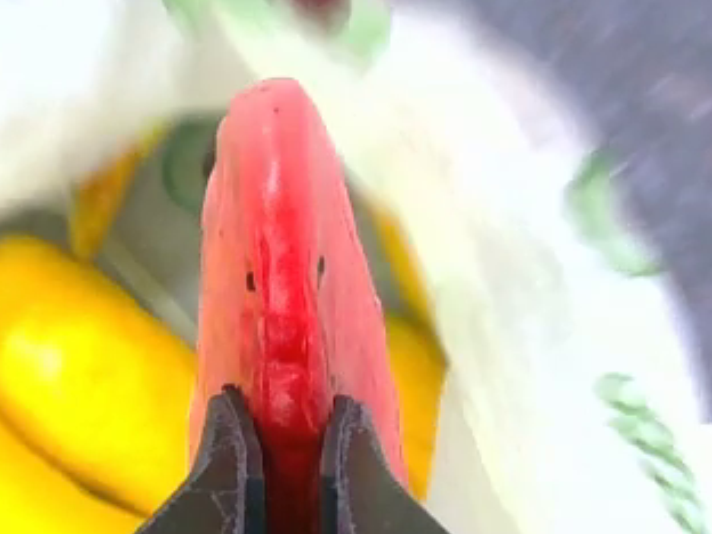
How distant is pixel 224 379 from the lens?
142mm

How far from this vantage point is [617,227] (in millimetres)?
410

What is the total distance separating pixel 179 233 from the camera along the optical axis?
0.325 metres

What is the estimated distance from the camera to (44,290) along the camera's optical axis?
27.3cm

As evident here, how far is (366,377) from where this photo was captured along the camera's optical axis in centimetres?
15.5

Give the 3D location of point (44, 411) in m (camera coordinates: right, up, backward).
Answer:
(-0.095, -0.044, -0.266)

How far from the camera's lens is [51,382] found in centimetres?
26.7

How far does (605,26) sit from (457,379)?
0.182m

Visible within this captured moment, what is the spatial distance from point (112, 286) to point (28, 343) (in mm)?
38

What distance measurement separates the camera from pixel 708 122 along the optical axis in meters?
0.429

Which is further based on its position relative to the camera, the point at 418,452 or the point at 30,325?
the point at 418,452

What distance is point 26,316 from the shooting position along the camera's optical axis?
0.268 metres

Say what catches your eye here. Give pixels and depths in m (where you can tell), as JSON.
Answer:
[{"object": "watermelon slice", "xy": [279, 240], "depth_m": 0.126}, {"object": "plastic bag", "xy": [535, 325]}]

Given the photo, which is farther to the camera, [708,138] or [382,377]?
[708,138]

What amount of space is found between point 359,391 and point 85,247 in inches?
6.69

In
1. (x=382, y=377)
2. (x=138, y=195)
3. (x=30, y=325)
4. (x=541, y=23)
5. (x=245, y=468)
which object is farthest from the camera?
(x=541, y=23)

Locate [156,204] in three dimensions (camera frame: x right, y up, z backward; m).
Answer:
(-0.072, 0.023, -0.321)

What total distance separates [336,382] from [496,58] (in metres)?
0.283
